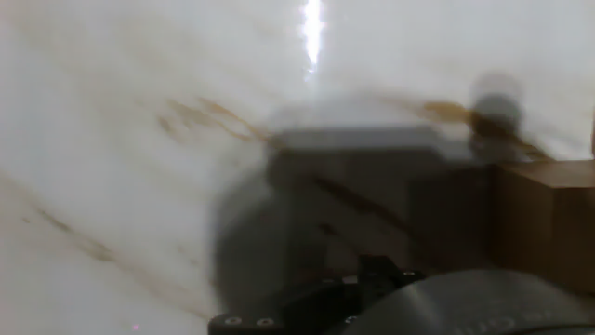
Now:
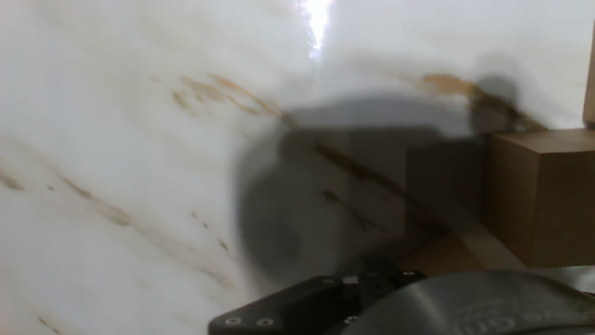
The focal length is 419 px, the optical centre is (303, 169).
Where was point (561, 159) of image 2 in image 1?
moved
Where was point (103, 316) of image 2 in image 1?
out of view
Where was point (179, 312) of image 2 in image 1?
out of view
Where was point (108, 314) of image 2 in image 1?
out of view
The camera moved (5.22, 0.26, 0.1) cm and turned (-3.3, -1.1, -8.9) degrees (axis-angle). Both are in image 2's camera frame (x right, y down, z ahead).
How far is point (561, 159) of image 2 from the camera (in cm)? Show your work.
Same point in image 1: it moved, so can't triangulate
Depth ≈ 19.4 cm
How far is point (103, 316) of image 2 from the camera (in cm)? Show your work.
Same point in image 1: out of view, so can't triangulate
Depth ≈ 28.6 cm
